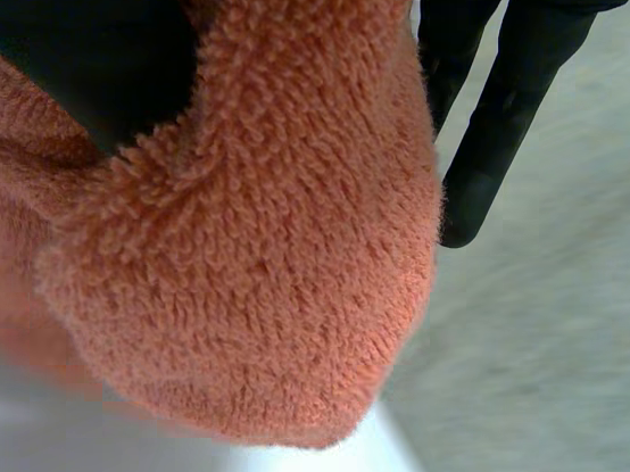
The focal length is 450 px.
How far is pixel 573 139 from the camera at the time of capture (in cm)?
59.7

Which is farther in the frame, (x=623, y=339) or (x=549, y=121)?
(x=549, y=121)

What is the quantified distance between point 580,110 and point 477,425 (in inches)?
17.30

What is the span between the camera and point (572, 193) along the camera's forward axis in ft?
1.89

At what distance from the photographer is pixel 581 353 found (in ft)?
1.69

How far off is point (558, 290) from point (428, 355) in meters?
0.18

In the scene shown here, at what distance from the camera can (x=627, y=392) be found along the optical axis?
0.48 metres

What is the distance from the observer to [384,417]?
1.608ft

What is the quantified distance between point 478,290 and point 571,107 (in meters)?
0.29

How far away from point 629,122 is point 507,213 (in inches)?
7.44

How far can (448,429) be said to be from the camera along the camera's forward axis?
1.816 ft

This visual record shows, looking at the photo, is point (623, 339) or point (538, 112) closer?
point (623, 339)

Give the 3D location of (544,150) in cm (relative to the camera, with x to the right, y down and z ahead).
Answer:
(31.5, -11.7, 61.1)

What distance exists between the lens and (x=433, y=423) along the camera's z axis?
1.849 ft

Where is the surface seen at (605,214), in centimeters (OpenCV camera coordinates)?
(36.1, -2.7, 55.0)

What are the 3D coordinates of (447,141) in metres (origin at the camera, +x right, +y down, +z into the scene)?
(0.202, -0.144, 0.681)

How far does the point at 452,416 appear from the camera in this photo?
1.825 ft

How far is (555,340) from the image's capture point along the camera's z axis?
0.53m

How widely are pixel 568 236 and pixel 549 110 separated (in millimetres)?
187

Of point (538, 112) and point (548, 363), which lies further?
point (538, 112)

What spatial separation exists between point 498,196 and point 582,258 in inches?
5.27
